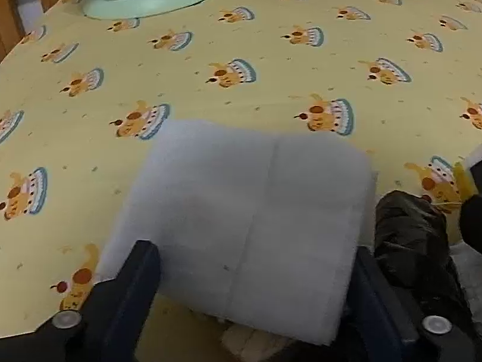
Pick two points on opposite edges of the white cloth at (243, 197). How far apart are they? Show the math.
Real size ≈ 6.0 cm
Edge pixels: (212, 314), (261, 132)
Apparent size = √((261 − 212)² + (314 − 132)²) = 188 px
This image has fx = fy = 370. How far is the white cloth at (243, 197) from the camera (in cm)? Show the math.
Depth = focal length × real size / apparent size = 370 × 6.0 / 188 = 11.8 cm
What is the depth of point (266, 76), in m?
0.26
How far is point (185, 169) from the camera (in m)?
0.12
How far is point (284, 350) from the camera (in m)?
0.11
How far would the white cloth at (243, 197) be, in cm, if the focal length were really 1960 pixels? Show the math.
Depth = focal length × real size / apparent size = 1960 × 6.0 / 188 = 62.6 cm
